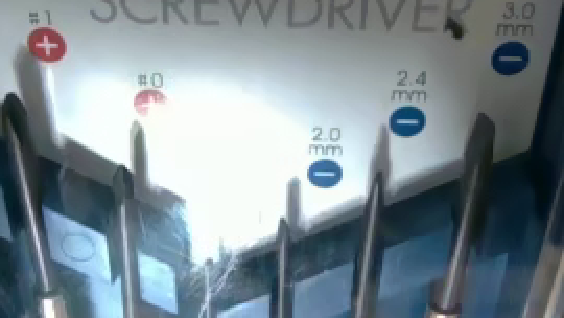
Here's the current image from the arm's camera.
How far away does point (414, 166) sit from the point where this was shot?
(a) 6.2 inches
(b) 12.0 inches
(c) 3.2 inches
(d) 23.4 inches
(c) 3.2 inches
Quick one: depth of point (145, 109)?
(a) 3.1 inches
(b) 4.8 inches
(a) 3.1 inches
Please tell me the depth of point (153, 256) as seen from the camera.
(a) 11.6 inches
(b) 3.4 inches
(c) 6.3 inches
(b) 3.4 inches
Between point (136, 24) and point (57, 178), what's the distance?
(a) 0.9 inches
(b) 1.5 inches
(c) 2.5 inches
(a) 0.9 inches
What distance is point (57, 178) from the camera at?
(a) 4.7 inches
(b) 3.2 inches
(c) 6.9 inches
(b) 3.2 inches
What depth would a depth sensor at the camera report for point (120, 149)?
(a) 5.4 inches
(b) 3.2 inches
(b) 3.2 inches
does point (136, 24) sit further than 5 inches away from the lens
(a) No
(b) Yes
(a) No
